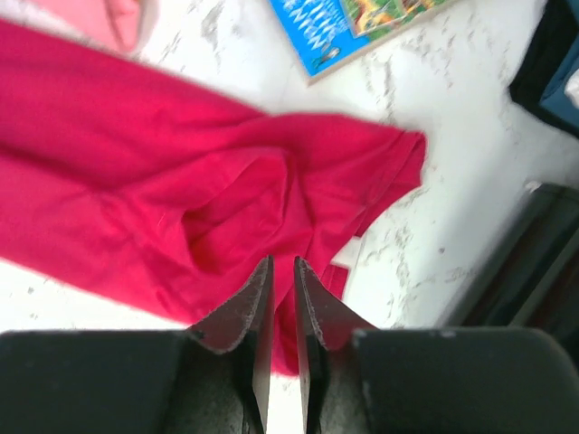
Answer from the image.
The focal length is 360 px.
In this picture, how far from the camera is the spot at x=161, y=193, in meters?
The depth is 0.289 m.
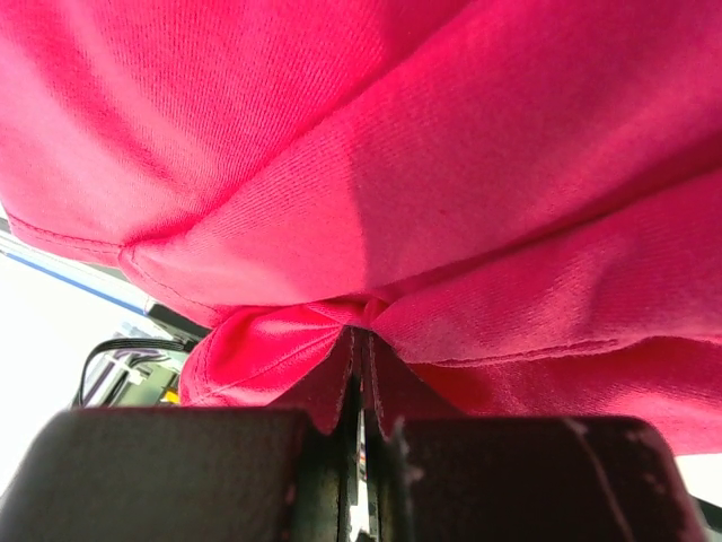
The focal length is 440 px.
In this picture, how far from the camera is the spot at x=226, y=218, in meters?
The depth is 0.120 m.
